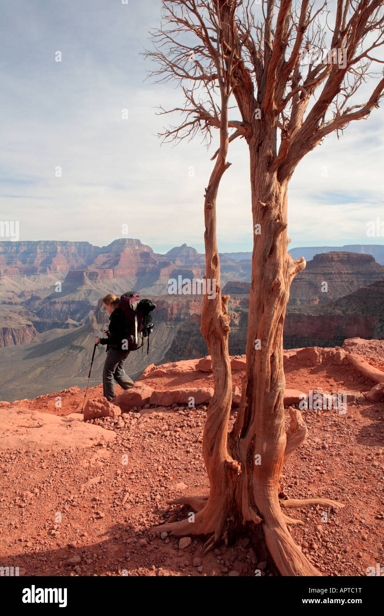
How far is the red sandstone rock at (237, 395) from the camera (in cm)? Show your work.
Edges: (237, 386), (236, 407)
Actual size ≈ 40.5 cm
Size in the image = sqrt((237 - 236)^2 + (407 - 386)^2) = 21 px
Focal length ≈ 350 px
Depth = focal length * actual size / size in the image = 350 * 40.5 / 21 = 675.0 cm
